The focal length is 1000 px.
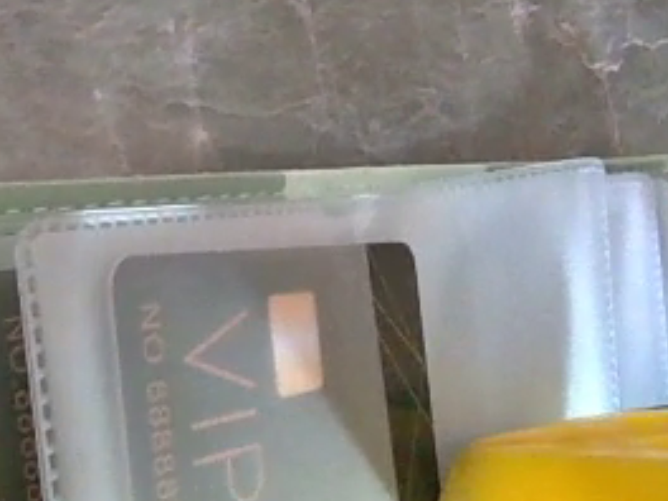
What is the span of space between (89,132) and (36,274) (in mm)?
25

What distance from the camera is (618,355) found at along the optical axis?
0.556 ft

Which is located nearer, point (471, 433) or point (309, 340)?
point (309, 340)

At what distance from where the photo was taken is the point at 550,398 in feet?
0.496

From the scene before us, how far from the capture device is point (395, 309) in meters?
0.128

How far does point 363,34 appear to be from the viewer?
0.142 m

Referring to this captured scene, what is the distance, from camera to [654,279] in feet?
0.594

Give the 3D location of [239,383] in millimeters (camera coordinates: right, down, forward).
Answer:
(-10, 14, 102)

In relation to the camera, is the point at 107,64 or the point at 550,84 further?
the point at 550,84

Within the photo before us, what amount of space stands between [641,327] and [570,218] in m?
0.023

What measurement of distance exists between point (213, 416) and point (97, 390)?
1.4 centimetres

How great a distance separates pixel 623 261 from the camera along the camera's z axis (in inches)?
6.97

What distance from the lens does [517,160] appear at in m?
0.166

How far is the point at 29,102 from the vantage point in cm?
10.3

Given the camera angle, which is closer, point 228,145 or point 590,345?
point 228,145

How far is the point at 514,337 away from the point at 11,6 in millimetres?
86

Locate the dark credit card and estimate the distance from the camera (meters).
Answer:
(244, 474), 0.102 meters

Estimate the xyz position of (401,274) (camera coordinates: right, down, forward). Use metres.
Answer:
(0.008, 0.003, 0.131)
